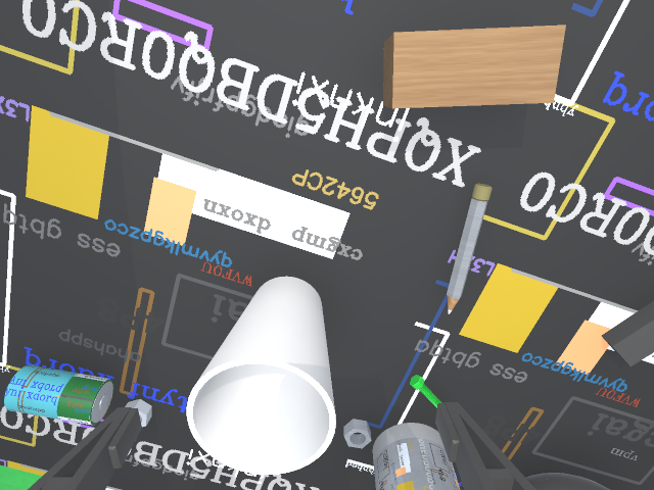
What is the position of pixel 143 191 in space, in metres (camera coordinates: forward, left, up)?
(0.260, 0.119, 0.035)

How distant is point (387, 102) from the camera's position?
21.4cm

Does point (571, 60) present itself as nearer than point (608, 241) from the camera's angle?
Yes

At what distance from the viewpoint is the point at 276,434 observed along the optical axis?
0.219 meters

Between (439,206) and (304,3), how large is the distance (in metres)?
0.143

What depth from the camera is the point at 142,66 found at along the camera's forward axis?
9.17 inches

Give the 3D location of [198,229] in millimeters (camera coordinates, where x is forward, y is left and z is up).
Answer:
(268, 86, 11)

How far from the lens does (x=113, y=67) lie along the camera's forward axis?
23.4 centimetres

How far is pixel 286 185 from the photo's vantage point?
0.256 m

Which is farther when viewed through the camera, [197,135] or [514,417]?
[514,417]

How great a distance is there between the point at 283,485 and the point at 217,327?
0.549ft

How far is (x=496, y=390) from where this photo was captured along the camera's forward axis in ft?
1.016

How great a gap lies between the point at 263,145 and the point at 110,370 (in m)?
0.215

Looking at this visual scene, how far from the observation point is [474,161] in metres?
0.247

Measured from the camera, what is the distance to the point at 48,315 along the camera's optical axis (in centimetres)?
29.6

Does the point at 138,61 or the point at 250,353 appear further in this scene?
the point at 138,61

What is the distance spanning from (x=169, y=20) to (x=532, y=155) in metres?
0.227
